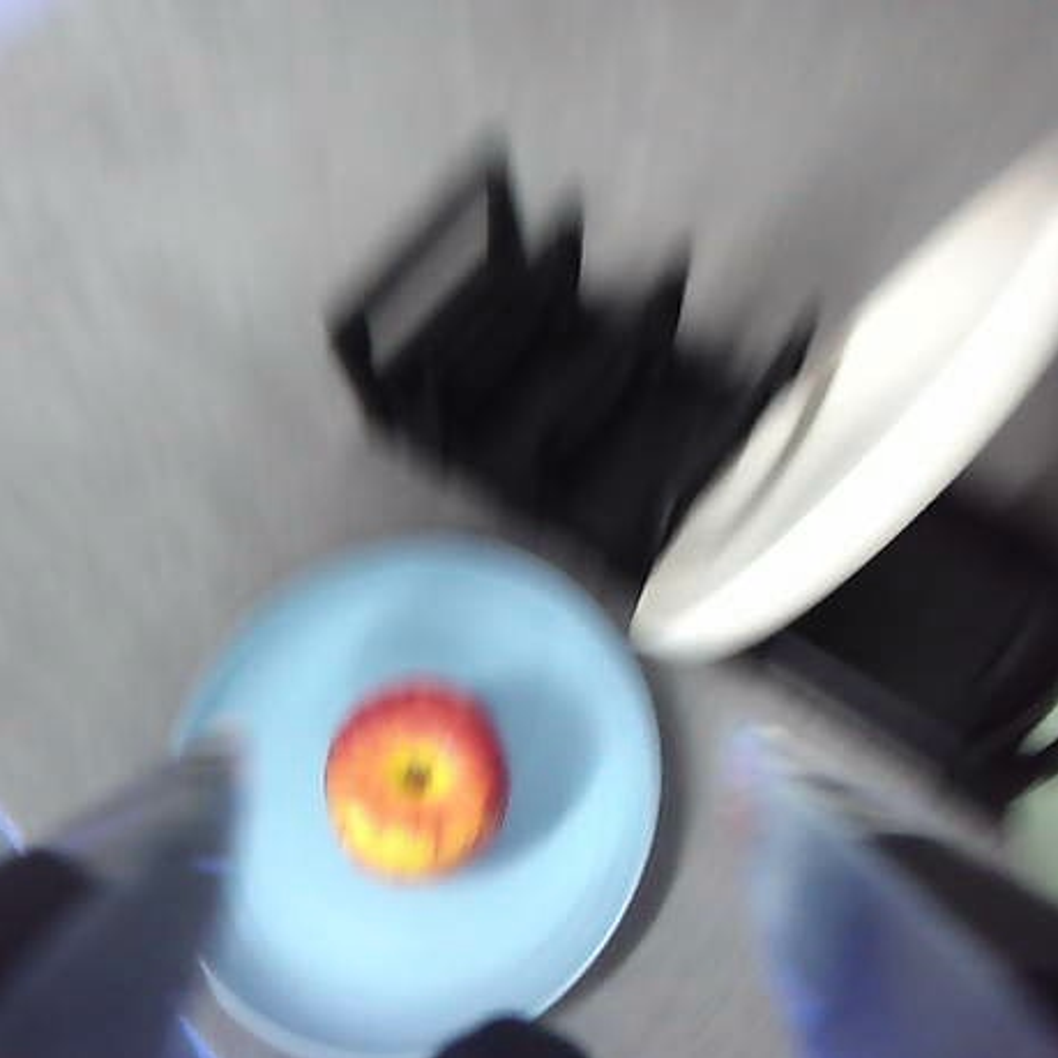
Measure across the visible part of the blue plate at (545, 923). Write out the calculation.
Real size ≈ 19.8 cm
Opposite edges: (396, 544), (454, 1036)
Size in pixels = √((454 - 396)² + (1036 - 544)²) = 495 px
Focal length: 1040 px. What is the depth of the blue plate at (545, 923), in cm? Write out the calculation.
Depth = focal length · real size / size in pixels = 1040 · 19.8 / 495 = 41.6 cm
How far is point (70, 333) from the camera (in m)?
0.576
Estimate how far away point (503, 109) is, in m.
0.598
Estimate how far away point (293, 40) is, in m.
0.653
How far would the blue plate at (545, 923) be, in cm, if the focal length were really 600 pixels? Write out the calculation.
Depth = focal length · real size / size in pixels = 600 · 19.8 / 495 = 24.0 cm
